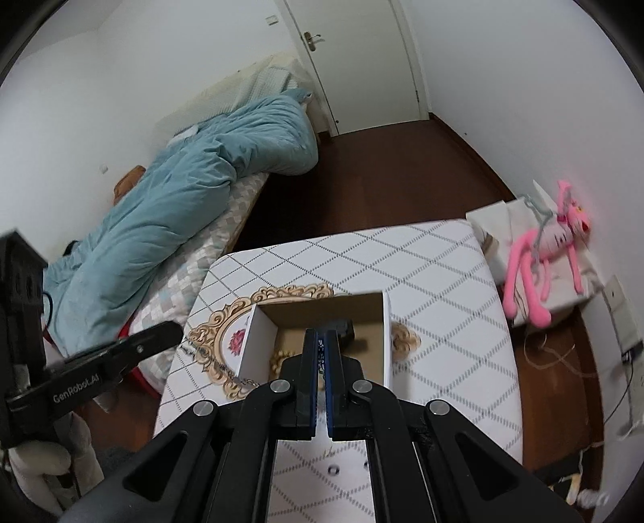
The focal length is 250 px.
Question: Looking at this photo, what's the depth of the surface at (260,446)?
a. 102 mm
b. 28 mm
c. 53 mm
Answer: c

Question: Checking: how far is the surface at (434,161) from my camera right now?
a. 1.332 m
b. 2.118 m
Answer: a

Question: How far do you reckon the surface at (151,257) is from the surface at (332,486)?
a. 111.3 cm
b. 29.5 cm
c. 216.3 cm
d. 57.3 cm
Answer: d

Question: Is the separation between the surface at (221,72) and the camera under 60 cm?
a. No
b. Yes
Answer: a

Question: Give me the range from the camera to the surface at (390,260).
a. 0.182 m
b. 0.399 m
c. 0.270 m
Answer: b

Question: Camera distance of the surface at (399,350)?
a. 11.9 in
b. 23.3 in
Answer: a

